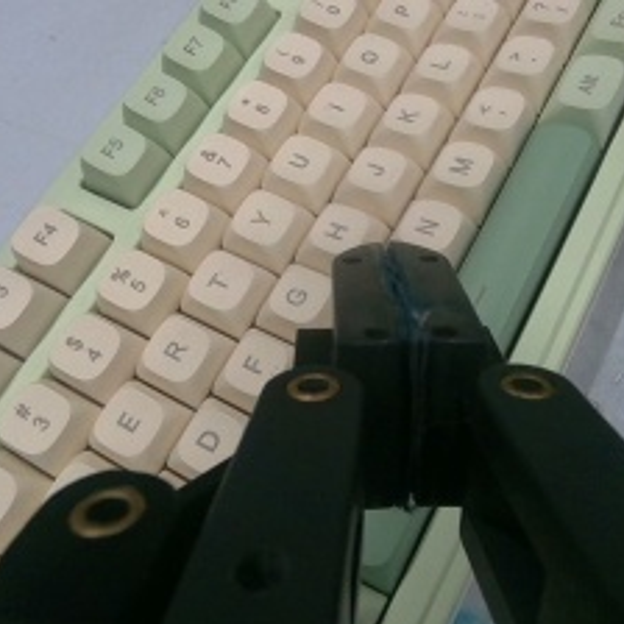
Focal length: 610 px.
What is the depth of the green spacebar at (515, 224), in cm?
13.8
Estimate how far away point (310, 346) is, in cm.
9.8
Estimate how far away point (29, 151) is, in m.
0.22
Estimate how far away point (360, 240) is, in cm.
14.2
